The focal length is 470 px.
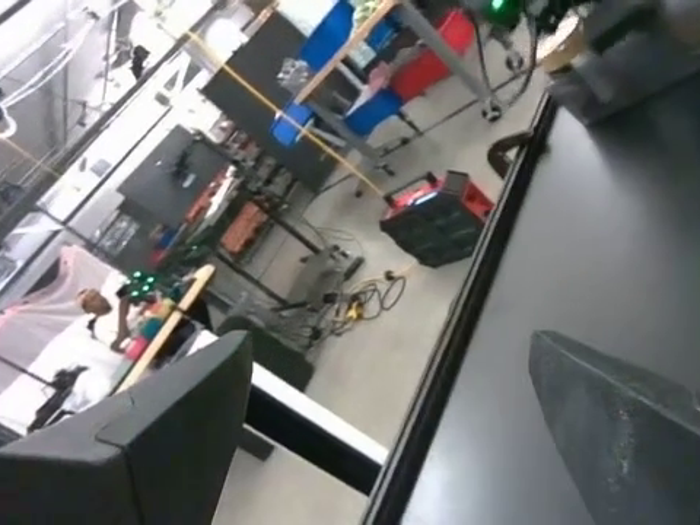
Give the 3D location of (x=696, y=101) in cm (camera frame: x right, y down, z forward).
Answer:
(35.5, -16.5, 48.0)

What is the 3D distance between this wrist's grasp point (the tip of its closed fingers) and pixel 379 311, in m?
2.555

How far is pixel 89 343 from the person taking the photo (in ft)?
10.678

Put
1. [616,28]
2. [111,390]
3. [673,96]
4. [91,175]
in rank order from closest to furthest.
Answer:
1. [616,28]
2. [673,96]
3. [111,390]
4. [91,175]

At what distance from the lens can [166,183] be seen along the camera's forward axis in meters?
3.037

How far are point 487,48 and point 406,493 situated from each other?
3989 millimetres

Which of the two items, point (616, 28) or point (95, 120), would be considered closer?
point (616, 28)

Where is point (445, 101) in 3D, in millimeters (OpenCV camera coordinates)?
(798, -1347, 3955)

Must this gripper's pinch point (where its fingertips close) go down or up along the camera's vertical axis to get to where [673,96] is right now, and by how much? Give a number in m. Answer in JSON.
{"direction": "up", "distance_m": 0.201}

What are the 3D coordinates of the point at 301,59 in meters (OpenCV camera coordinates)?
(-0.349, -1.452, 3.377)

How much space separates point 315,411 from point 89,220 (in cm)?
307.2

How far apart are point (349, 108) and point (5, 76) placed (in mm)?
2766

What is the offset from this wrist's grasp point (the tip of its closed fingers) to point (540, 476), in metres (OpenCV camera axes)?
(0.135, 0.143, 0.248)

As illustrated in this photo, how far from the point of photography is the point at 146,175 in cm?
299.4

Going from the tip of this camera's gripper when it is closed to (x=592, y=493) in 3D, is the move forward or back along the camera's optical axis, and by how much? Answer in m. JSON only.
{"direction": "back", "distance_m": 0.026}

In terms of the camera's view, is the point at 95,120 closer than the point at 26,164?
No

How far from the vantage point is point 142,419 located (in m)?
0.064

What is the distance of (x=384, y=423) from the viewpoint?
2.001 m

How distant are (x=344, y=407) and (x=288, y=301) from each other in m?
1.301

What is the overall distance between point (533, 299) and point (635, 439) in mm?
440

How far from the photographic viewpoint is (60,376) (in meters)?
2.755

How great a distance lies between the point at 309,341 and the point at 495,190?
1495mm

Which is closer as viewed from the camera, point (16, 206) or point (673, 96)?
point (673, 96)

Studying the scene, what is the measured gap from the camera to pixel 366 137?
3.684 metres

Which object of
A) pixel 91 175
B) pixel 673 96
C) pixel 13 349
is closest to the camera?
pixel 673 96

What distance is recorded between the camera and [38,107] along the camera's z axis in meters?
3.859

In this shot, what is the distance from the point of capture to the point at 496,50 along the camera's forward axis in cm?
367.1
